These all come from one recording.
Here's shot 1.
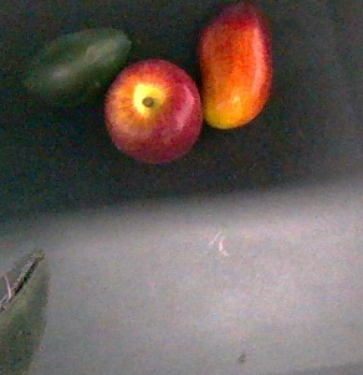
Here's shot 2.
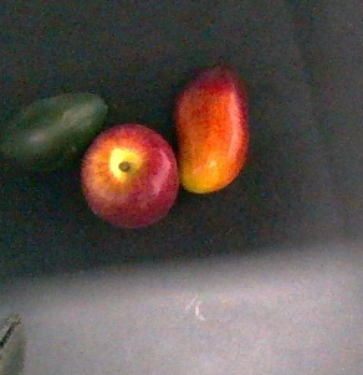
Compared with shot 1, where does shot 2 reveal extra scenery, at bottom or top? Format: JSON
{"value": "top"}
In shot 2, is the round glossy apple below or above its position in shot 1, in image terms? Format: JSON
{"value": "below"}
